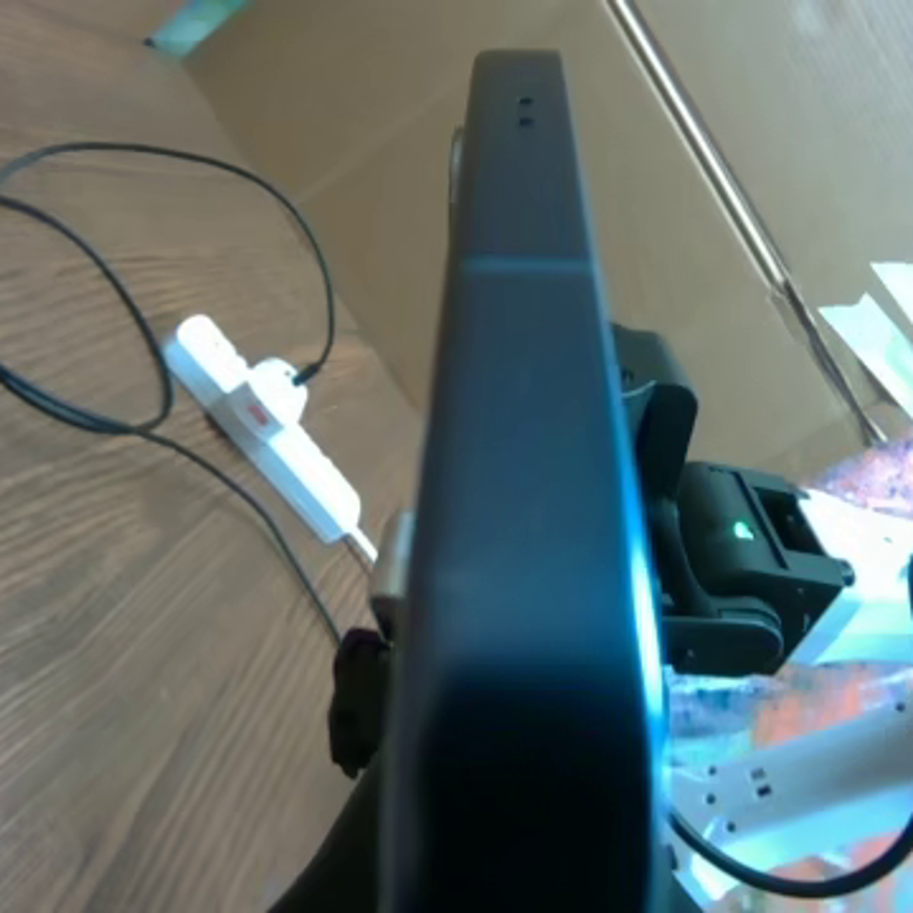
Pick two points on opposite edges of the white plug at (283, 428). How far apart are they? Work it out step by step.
True span ≈ 20.5 cm
Opposite edges: (186, 320), (359, 512)
Span in pixels = sqrt((359 - 186)^2 + (512 - 320)^2) = 258 px
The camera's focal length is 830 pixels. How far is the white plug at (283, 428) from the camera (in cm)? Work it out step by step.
Distance from the camera = focal length * true span / span in pixels = 830 * 20.5 / 258 = 65.9 cm
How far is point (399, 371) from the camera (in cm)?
102.0
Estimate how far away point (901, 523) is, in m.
0.36
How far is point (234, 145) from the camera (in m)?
0.96
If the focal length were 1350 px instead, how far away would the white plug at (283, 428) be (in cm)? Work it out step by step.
Distance from the camera = focal length * true span / span in pixels = 1350 * 20.5 / 258 = 107.3 cm
